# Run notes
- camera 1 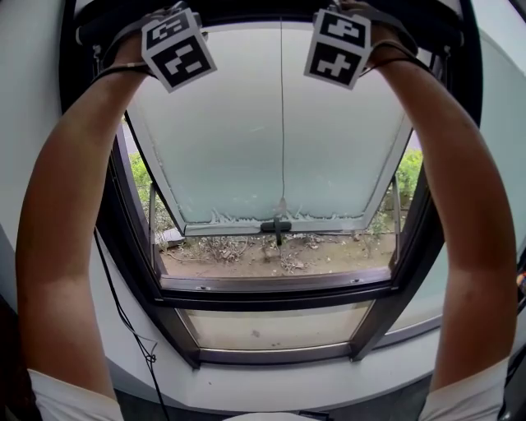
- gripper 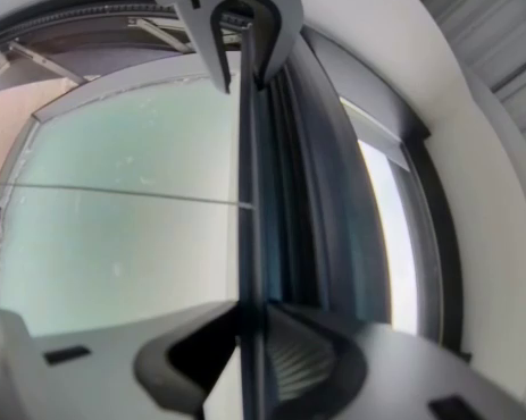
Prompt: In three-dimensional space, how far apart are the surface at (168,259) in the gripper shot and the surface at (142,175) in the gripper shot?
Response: 14.5 cm.

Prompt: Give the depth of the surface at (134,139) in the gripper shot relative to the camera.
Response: 26.0 cm.

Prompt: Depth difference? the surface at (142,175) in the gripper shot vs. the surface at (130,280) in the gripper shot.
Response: 5.3 cm.

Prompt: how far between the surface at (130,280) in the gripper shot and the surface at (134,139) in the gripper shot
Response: 25.2 cm.

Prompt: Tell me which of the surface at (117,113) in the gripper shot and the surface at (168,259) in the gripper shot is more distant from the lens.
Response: The surface at (117,113) in the gripper shot.

